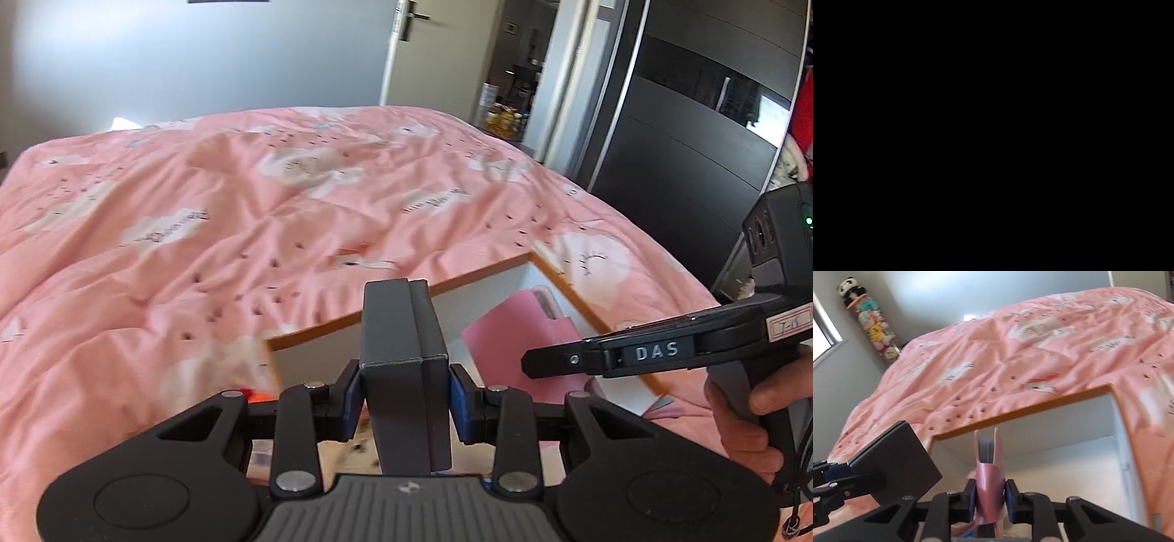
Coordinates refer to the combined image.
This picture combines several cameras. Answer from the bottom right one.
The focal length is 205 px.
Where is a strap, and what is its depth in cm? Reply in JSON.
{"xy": [989, 467], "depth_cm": 12.6}
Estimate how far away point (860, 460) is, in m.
0.15
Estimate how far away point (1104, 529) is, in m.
0.06
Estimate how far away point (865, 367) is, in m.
1.78
